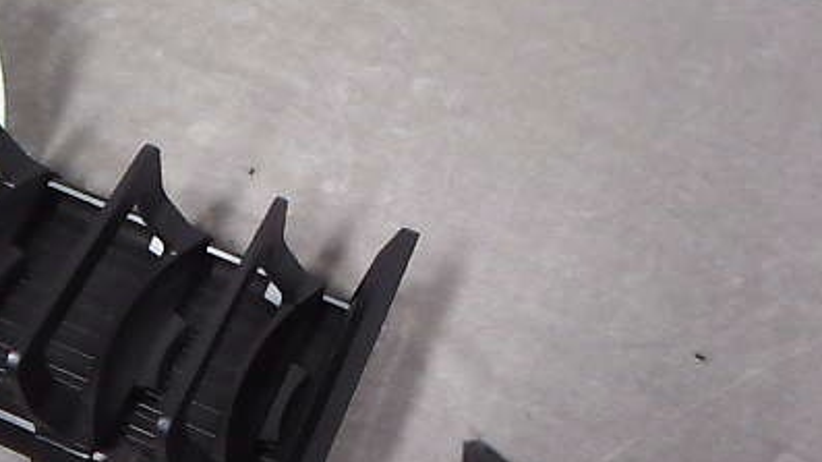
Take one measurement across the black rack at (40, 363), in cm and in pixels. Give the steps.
True span ≈ 12.6 cm
Opposite edges: (28, 453), (153, 148)
Span in the image = √((153 − 28)² + (453 − 148)²) = 330 px
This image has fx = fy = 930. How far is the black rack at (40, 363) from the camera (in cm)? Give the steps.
Depth = focal length × true span / span in the image = 930 × 12.6 / 330 = 35.5 cm
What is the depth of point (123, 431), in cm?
36.3
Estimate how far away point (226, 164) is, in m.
0.45
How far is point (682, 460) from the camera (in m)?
0.40
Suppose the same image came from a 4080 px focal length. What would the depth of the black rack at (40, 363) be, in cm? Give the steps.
Depth = focal length × true span / span in the image = 4080 × 12.6 / 330 = 155.8 cm
